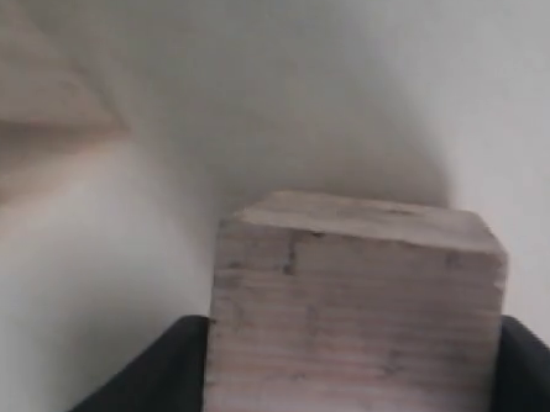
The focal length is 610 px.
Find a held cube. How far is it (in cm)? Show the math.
Pixel: (356, 353)
Edge pixels: (209, 337), (493, 369)
Apparent span = sqrt((493 - 209)**2 + (369 - 337)**2) = 286 px
Real span ~ 4.6 cm
Depth = focal length * real span / apparent span = 610 * 4.6 / 286 = 9.8 cm
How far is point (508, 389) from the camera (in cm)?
9.8
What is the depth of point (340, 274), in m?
0.10
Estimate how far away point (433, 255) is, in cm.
9.5
